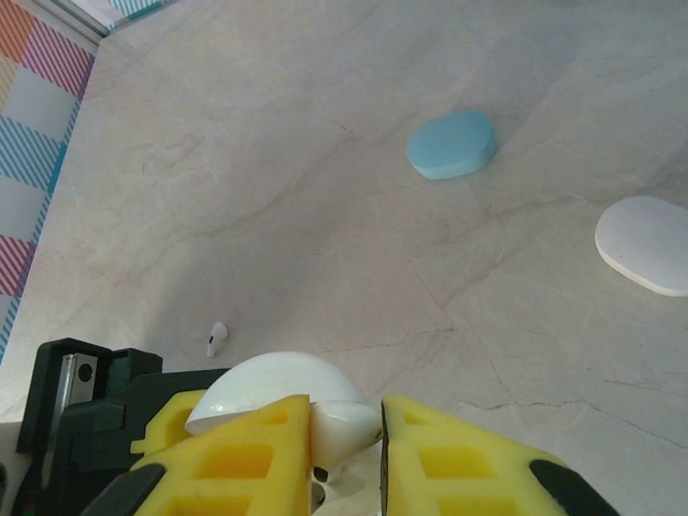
Of the point at column 229, row 340 and the point at column 221, row 96, which lies nearer to the camera?
the point at column 229, row 340
The point at column 271, row 303 is how far from the camera, in centimeters?
36.4 centimeters
Not the pixel distance, the real one: how far is the point at column 504, row 218 from the point at column 229, row 340, in centimeters?
25.1 centimeters
Find which of the point at column 229, row 184 and the point at column 504, row 218 lies farther from the camera.
the point at column 229, row 184
